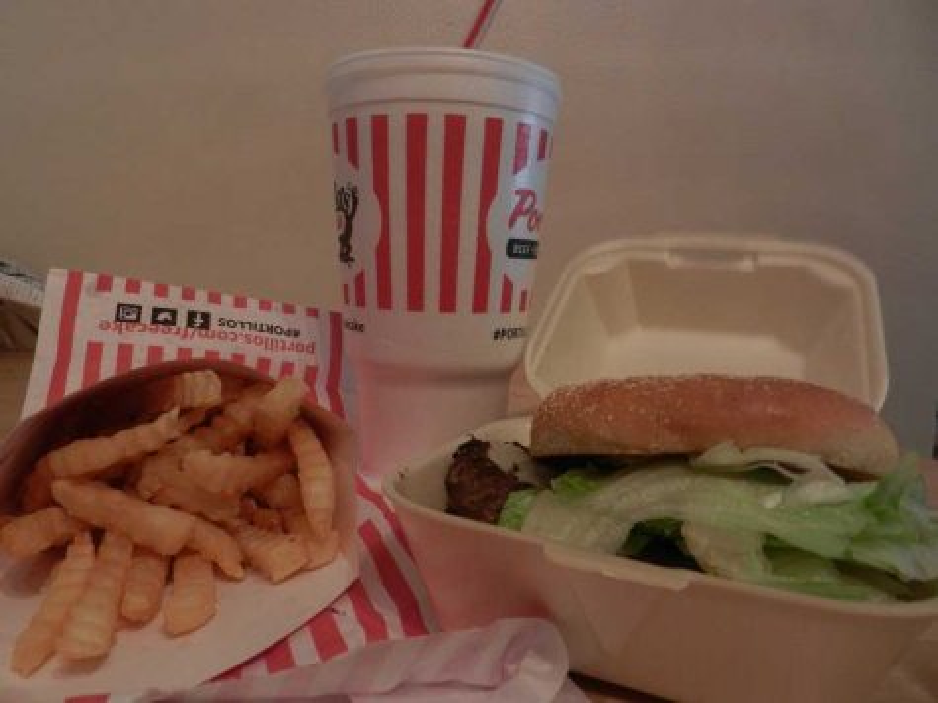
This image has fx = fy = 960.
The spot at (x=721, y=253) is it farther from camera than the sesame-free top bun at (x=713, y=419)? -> Yes
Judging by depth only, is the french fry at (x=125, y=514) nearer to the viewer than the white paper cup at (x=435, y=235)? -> Yes
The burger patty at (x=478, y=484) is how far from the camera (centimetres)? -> 30.8
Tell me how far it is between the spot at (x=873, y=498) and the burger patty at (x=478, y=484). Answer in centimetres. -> 11.6
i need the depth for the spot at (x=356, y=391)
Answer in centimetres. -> 43.7
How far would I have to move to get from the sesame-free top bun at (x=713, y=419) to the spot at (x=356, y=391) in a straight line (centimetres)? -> 19.7
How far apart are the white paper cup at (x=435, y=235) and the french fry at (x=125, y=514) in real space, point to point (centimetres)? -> 15.8
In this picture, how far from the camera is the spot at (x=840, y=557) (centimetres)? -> 26.1
